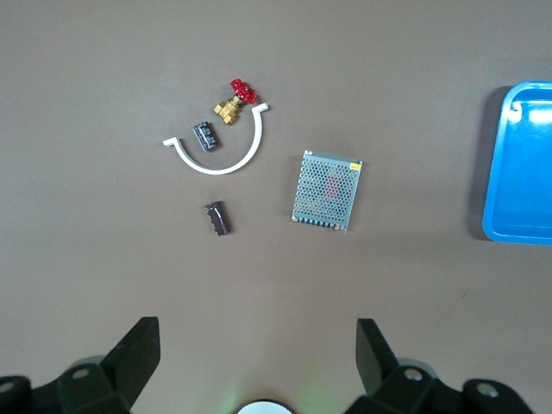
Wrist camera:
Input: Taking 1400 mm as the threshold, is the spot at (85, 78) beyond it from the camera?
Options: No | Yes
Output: No
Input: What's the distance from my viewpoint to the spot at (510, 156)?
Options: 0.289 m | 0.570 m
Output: 0.570 m
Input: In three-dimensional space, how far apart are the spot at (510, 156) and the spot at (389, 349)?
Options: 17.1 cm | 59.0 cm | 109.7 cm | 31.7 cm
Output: 59.0 cm
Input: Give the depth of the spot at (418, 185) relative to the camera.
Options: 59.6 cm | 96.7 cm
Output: 59.6 cm
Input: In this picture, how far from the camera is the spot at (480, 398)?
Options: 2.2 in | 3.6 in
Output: 3.6 in
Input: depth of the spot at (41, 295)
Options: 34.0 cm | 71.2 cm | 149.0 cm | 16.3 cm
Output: 71.2 cm
